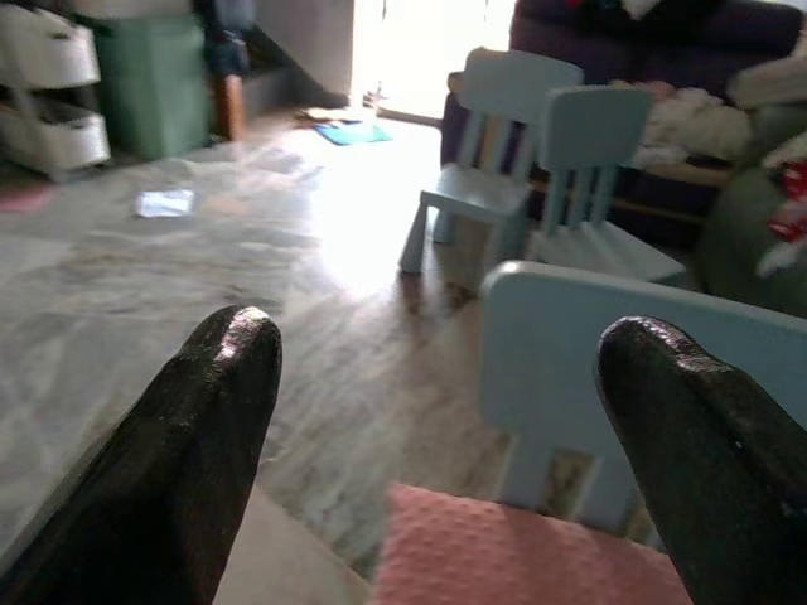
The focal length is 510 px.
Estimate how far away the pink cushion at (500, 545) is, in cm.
48.0
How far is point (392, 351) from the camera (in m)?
1.12
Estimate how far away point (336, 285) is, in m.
1.28
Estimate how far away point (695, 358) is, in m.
0.08
